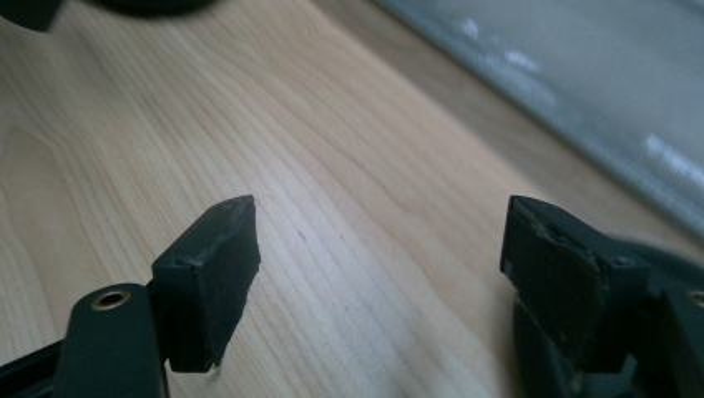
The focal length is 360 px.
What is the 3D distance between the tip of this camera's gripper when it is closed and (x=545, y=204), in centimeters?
4.6

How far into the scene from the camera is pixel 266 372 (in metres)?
0.125

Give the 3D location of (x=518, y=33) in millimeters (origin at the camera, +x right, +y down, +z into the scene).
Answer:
(122, -120, 262)

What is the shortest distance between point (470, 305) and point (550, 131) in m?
0.123

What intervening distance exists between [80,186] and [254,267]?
118mm

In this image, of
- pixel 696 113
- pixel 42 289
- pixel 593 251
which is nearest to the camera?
pixel 593 251

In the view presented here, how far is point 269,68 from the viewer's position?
0.718ft

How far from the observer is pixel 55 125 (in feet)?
0.585

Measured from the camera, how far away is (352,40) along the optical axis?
24.4cm

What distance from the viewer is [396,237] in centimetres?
16.0

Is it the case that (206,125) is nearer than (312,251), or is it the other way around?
(312,251)

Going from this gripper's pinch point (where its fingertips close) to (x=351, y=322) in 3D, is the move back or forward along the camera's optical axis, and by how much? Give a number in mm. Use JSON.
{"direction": "forward", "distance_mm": 25}

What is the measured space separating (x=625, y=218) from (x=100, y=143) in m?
0.262

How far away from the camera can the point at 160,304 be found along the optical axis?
67 millimetres

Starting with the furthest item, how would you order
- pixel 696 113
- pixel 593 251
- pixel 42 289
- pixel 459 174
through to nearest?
pixel 696 113 > pixel 459 174 > pixel 42 289 > pixel 593 251

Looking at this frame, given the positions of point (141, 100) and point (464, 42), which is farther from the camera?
point (464, 42)

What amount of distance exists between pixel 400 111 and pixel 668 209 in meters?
0.144

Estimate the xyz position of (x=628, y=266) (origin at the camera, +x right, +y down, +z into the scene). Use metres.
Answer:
(0.049, 0.012, 0.064)

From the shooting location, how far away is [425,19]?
25.7cm

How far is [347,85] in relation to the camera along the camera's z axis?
0.217 metres

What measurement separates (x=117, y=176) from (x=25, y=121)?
0.062m

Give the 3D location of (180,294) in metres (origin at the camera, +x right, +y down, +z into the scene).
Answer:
(-0.032, 0.018, 0.067)

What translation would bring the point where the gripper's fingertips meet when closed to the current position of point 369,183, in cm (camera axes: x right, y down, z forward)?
(0.0, -1.4, 6.4)

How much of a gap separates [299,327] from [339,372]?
0.021 metres

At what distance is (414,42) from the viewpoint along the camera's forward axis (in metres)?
0.250

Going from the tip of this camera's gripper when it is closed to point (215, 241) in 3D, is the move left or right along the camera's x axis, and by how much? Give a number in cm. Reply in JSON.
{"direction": "left", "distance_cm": 3.7}

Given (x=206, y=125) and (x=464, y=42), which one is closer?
(x=206, y=125)
